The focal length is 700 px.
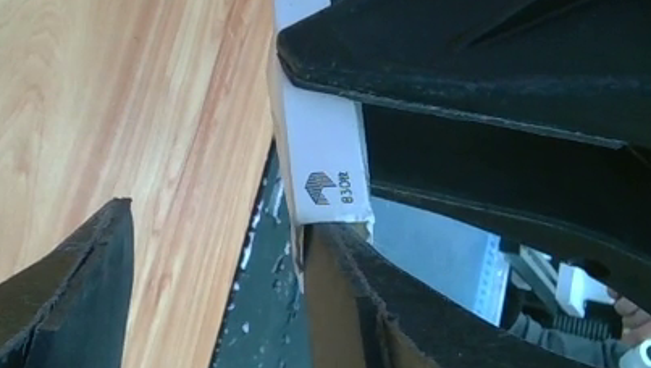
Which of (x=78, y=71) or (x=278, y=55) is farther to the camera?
(x=78, y=71)

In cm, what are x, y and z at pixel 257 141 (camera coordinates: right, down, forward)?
(-3.9, -2.4, 39.0)

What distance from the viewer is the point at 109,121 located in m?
0.286

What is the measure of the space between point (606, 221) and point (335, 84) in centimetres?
7.5

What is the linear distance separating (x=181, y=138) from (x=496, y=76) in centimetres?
21.3

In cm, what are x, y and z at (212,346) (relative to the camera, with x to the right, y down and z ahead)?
(-6.1, 8.6, 37.5)

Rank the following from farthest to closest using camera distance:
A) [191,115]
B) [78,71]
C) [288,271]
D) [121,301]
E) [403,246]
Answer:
[403,246], [288,271], [191,115], [78,71], [121,301]

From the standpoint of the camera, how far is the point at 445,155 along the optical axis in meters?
0.181

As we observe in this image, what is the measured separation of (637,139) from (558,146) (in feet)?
0.137

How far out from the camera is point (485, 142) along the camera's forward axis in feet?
0.600

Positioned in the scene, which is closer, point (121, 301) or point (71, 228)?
point (121, 301)

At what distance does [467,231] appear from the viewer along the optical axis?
2.448ft

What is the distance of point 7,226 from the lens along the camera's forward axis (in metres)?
0.247

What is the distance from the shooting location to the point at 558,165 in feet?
0.594

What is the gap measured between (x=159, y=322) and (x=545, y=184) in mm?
214

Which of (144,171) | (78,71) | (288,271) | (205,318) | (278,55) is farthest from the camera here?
(288,271)

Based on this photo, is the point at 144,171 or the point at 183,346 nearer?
the point at 144,171

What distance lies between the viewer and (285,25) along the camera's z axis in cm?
15.8

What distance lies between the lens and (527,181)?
17.9cm

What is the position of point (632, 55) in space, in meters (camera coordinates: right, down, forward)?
(0.060, -0.026, 0.147)

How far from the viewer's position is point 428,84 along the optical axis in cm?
14.5

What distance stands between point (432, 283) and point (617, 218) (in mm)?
499
